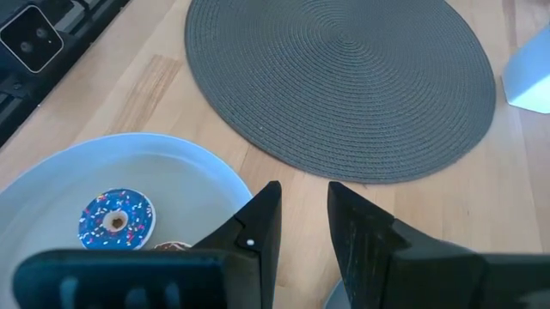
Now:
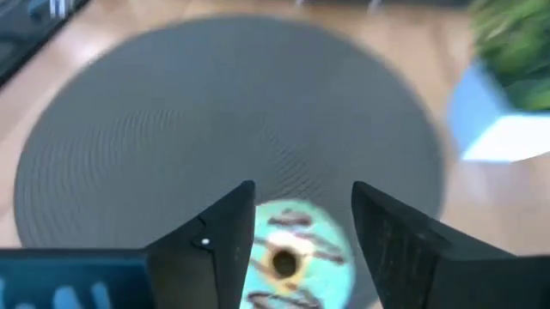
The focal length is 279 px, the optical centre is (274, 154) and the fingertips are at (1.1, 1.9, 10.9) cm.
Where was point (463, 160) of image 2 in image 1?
[510, 106]
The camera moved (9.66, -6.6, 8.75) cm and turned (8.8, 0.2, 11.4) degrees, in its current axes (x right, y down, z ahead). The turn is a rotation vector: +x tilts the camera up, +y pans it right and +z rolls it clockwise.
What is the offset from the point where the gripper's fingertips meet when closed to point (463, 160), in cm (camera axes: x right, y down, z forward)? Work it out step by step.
Same point in image 1: (510, 106)
Lens distortion: small
Corrected for the turn = (510, 106) rotated by (-8.8, -0.2, -11.4) degrees = (493, 105)
Shift in y = 105 − 160 = -55 px
Pixels from centre = 105 − 154 = -49 px
Depth = (focal length × move down − pixels from centre × move ahead) / shift = (279 × (-6.6) − (-49) × 8.75) / (-55) = (-1841.4 − (-428.75)) / (-55) = -1412.65 / (-55) = 25.7 cm
Right of the camera ≈ 17.6 cm
Down from the camera ≈ 0.6 cm
From the fingertips = (right, down, depth) − fingertips = (17.6, 0.6, 25.7) − (1.1, 1.9, 10.9) = (16.5, -1.3, 14.8) cm
Between the fingers? no
